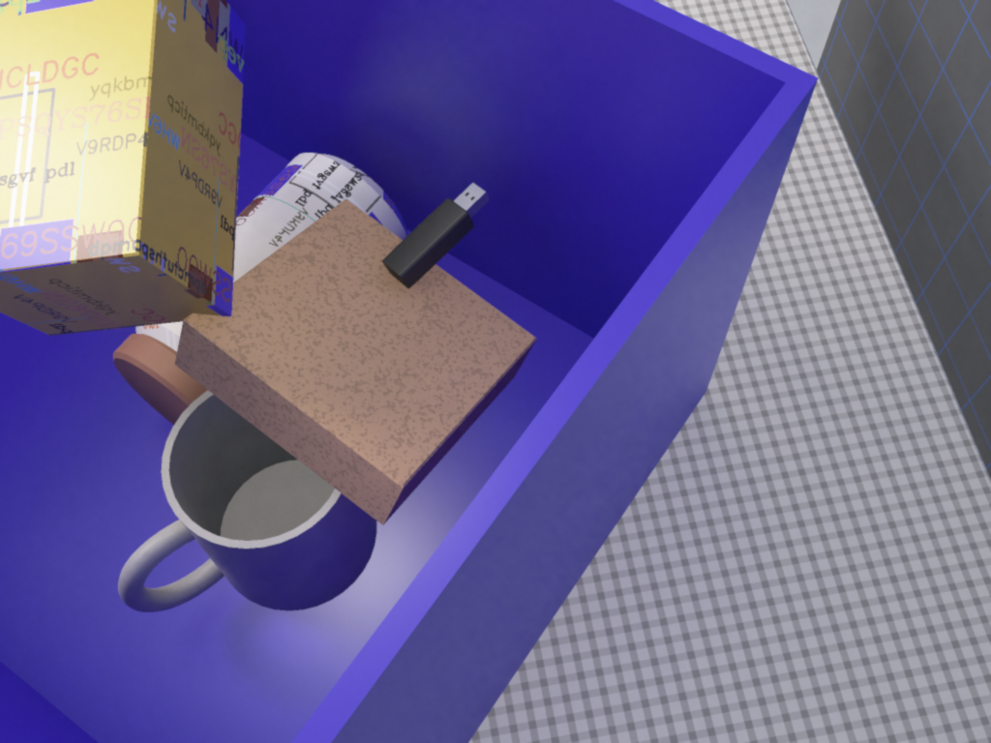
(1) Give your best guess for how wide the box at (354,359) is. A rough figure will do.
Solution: 4 inches
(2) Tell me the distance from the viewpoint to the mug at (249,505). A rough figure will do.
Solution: 20 inches
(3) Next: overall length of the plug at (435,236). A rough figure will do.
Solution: 2 inches
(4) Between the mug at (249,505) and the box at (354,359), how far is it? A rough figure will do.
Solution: 5 inches
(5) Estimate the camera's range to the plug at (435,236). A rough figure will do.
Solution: 17 inches
